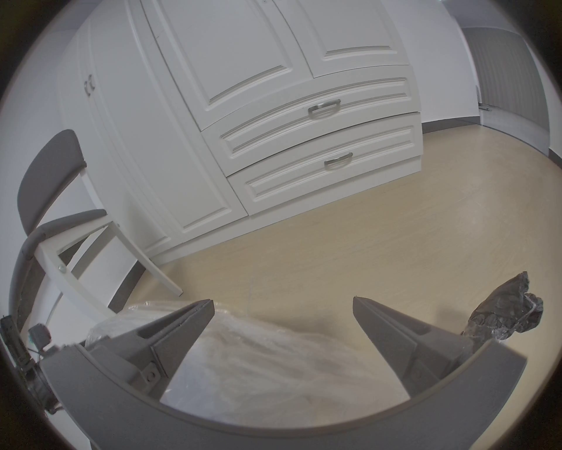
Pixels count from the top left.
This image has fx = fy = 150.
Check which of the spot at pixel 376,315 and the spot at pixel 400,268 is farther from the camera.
spot at pixel 400,268
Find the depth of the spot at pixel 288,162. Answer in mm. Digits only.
496
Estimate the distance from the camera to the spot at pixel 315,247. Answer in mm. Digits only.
454
